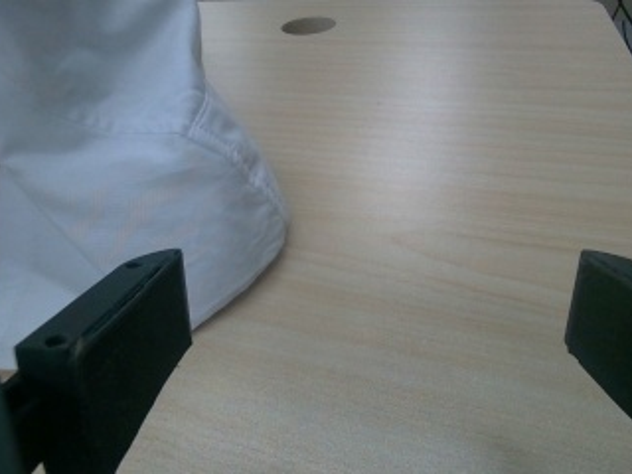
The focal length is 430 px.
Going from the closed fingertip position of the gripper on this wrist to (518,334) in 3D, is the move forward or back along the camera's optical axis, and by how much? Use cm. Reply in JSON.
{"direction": "forward", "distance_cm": 2.5}

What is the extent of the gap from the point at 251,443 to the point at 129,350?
65 millimetres

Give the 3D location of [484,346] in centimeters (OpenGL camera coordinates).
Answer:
(5.4, -3.5, -13.6)

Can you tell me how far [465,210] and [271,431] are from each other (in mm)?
119

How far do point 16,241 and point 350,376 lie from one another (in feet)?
0.49

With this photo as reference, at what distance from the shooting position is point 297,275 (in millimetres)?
167

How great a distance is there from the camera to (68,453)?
0.205 ft

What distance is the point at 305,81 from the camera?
0.30 metres

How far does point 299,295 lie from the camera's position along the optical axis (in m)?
0.16

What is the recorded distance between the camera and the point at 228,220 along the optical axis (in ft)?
0.54

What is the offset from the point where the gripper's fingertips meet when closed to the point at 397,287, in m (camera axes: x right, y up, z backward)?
(0.016, -0.012, -0.045)

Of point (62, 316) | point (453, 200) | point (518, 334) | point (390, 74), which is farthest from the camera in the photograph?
point (390, 74)

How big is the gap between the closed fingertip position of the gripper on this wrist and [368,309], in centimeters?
4.4

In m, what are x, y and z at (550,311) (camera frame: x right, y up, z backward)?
(0.080, -0.025, -0.142)

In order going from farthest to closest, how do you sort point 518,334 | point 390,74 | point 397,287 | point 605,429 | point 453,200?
point 390,74 > point 453,200 > point 397,287 > point 518,334 > point 605,429

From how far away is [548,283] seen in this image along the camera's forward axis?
150mm

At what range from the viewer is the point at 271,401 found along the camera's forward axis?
13.1 centimetres

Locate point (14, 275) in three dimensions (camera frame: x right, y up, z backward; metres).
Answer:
(-0.125, -0.016, -0.183)

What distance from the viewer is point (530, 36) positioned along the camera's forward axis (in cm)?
31.9

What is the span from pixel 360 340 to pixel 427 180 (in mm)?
93

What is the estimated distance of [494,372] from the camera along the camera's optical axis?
129 millimetres

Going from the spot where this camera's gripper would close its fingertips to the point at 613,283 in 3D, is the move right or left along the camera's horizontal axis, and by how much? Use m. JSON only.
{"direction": "right", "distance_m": 0.041}

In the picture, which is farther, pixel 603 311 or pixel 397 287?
pixel 397 287

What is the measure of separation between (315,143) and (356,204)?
0.193ft

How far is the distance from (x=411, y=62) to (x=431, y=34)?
0.195ft

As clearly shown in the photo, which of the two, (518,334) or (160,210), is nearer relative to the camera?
(518,334)

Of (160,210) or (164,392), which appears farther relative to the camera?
(160,210)
